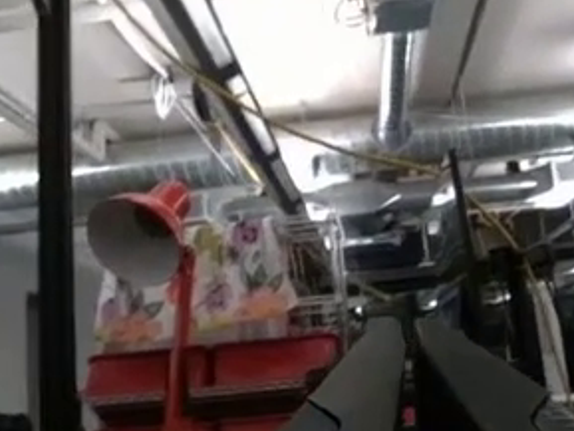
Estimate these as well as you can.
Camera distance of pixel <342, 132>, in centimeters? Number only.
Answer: 466.2
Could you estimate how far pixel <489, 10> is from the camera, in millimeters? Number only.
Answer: 3702
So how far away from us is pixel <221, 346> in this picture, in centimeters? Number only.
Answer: 271.7
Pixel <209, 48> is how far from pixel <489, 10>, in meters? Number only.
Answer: 1.980
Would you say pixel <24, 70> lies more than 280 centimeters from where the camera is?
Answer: yes
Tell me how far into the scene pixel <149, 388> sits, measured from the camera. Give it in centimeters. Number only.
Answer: 268.7
